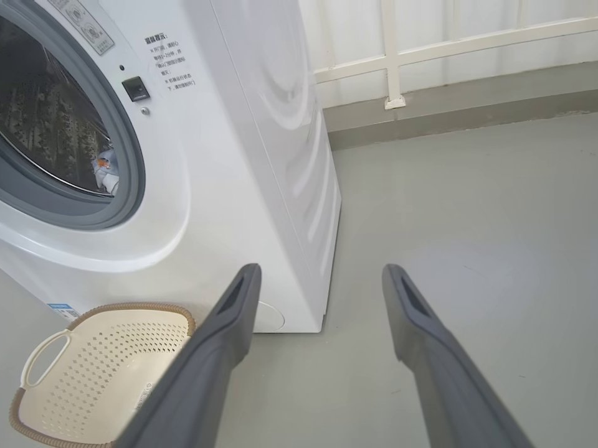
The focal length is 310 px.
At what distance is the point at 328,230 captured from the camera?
0.628 meters

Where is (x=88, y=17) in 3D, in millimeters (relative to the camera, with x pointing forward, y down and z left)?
(269, -185, 188)

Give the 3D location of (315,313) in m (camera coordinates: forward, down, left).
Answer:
(0.500, 0.146, -0.027)

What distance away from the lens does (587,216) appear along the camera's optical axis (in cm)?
55.2

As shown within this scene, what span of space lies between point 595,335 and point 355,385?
0.350 m

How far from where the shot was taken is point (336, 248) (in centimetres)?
68.9

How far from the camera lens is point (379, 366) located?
0.468m

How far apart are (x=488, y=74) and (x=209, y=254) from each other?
109.0 centimetres

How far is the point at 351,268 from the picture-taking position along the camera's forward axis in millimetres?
634

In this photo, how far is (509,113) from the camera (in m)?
0.852

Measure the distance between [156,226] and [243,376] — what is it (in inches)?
11.41

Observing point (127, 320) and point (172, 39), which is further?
point (127, 320)

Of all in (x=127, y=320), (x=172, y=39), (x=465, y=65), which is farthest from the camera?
(x=465, y=65)

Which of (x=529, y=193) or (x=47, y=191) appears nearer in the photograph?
(x=47, y=191)

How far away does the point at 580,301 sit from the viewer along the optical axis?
17.46 inches

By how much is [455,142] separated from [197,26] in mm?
809

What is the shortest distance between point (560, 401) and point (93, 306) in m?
0.770

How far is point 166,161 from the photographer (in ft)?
1.183

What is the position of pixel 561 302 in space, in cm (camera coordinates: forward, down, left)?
(45.3, 12.2, -41.0)

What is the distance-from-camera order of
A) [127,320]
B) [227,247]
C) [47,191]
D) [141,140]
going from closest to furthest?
[141,140]
[227,247]
[47,191]
[127,320]

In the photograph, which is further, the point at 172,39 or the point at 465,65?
the point at 465,65

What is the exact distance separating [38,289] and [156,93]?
532mm

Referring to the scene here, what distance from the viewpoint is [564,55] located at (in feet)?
2.991
